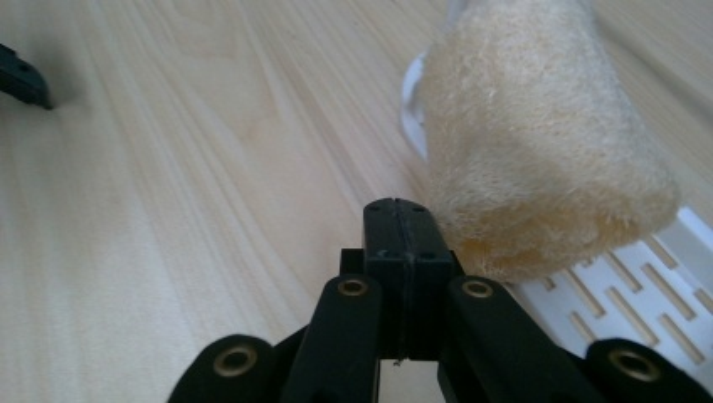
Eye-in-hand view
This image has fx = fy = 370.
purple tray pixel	not found
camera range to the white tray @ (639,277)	5 in
